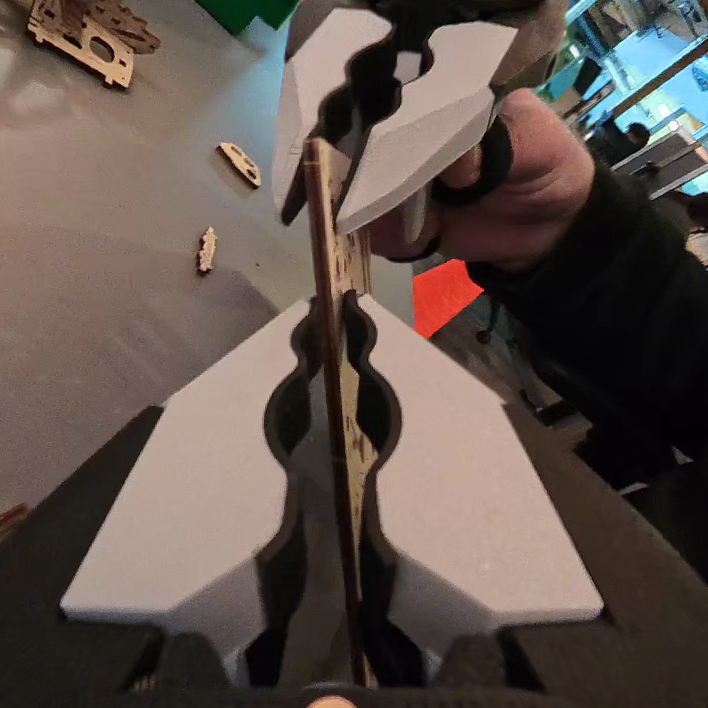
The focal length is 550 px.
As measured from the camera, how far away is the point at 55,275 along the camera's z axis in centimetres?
18.9

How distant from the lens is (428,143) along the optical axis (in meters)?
0.145

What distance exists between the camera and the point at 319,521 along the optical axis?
0.737ft

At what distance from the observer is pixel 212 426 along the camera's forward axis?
0.089 meters

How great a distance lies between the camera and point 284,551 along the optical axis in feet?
0.231

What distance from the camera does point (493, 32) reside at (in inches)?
6.95

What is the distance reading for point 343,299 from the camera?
0.431 ft

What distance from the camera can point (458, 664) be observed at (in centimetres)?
5.8

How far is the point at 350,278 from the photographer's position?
15.0 cm
